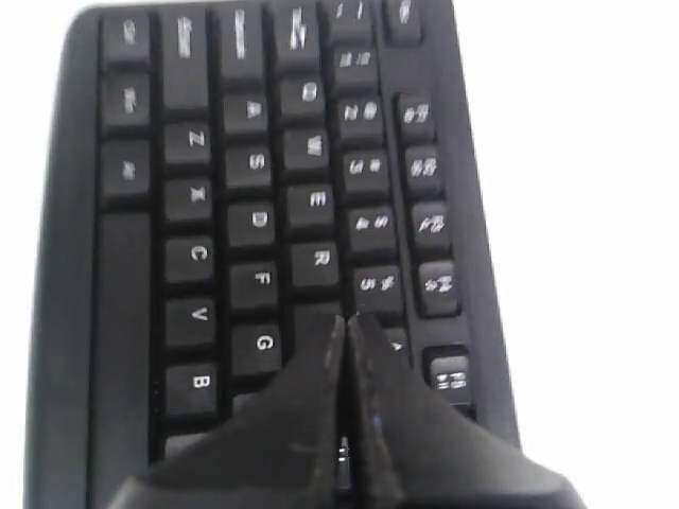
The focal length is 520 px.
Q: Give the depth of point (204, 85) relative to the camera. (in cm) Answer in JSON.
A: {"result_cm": 17.4}
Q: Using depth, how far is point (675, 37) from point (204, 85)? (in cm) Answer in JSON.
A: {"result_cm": 17.7}
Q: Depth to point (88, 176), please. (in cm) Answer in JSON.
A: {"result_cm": 17.0}
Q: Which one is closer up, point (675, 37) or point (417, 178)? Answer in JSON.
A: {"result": "point (417, 178)"}
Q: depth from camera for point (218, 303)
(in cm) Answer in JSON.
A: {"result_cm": 16.0}
